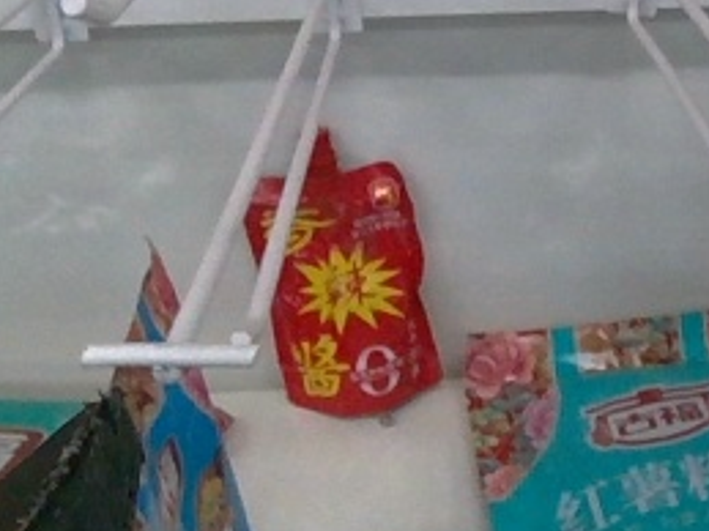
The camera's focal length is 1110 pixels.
Q1. please estimate depth for the point at (80, 94)
A rough figure will do. Don't use digits.
A1. fifty-eight centimetres

Q2. what depth is the point at (31, 239) at
A rough figure will do. Don't use digits.
A2. sixty-three centimetres

Q3. What's the depth to the point at (283, 414)? A rough figure will do. Don't use digits.
A3. sixty-seven centimetres

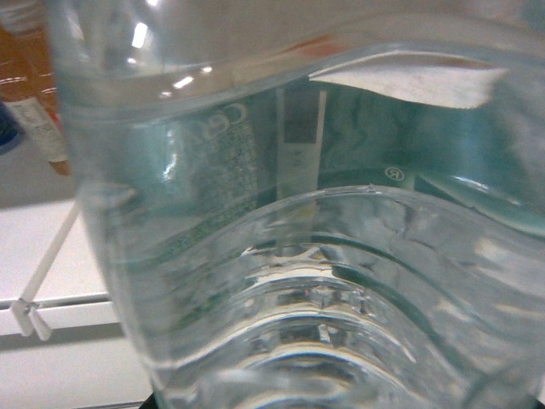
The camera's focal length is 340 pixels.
Q4. please estimate depth for the point at (42, 289)
A rough figure will do. Don't use digits.
A4. thirty-two centimetres

Q5. what depth is the point at (83, 289) at
A rough figure will do. Don't use digits.
A5. thirty-two centimetres

Q6. What's the depth to the point at (87, 284)? A rough figure will do. Don't use digits.
A6. thirty-three centimetres

